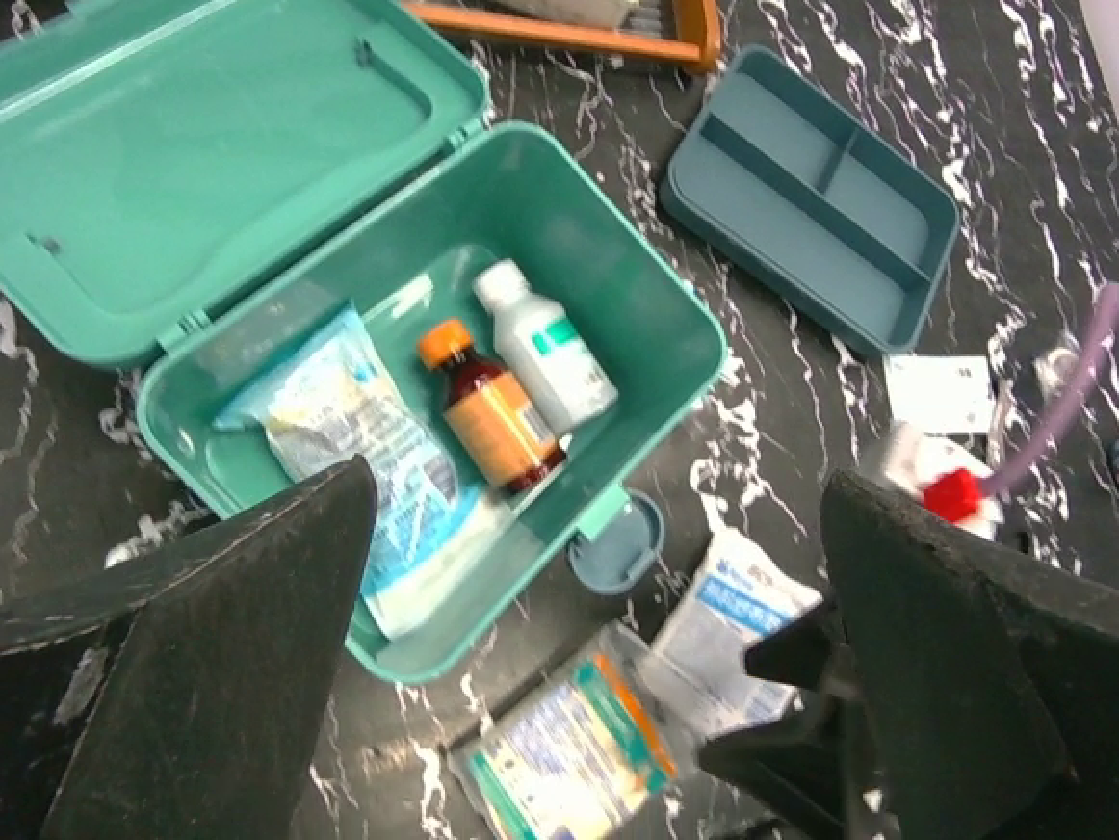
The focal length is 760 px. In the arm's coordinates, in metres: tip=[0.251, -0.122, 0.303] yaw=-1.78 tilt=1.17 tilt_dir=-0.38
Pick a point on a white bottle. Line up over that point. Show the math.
White bottle: pixel (536, 340)
Going straight down, the gripper lands at: (411, 546)
Gap right in the picture ≈ 0.057 m
Gap up in the picture ≈ 0.111 m
Picture right, in the arm's axes = (cos(yaw), sin(yaw)) = (cos(-1.78), sin(-1.78)) = (-0.208, -0.978)
Picture up, in the arm's axes = (-sin(yaw), cos(yaw)) = (0.978, -0.208)
Move = gap right × picture right + gap up × picture up = 0.057 × (-0.208, -0.978) + 0.111 × (0.978, -0.208) = (0.097, -0.079) m
Goal = tip + move = (0.251, -0.122) + (0.097, -0.079) = (0.348, -0.201) m
Distance to move = √(0.097² + (-0.079)²) = 0.125 m
Lined up before moving (within 0.02 m)? 0.125 ≥ 0.02, so no
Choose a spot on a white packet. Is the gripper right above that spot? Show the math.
White packet: pixel (738, 600)
Going straight down, the gripper lands at: (411, 546)
Gap right in the picture ≈ 0.195 m
Gap up in the picture ≈ -0.026 m
Picture right, in the arm's axes = (cos(yaw), sin(yaw)) = (cos(-1.78), sin(-1.78)) = (-0.208, -0.978)
Picture up, in the arm's axes = (-sin(yaw), cos(yaw)) = (0.978, -0.208)
Move = gap right × picture right + gap up × picture up = 0.195 × (-0.208, -0.978) + (-0.026) × (0.978, -0.208) = (-0.066, -0.185) m
Goal = tip + move = (0.251, -0.122) + (-0.066, -0.185) = (0.185, -0.307) m
Distance to move = √((-0.066)² + (-0.185)²) = 0.196 m
Lined up (within 0.02 m)? 0.196 ≥ 0.02, so no
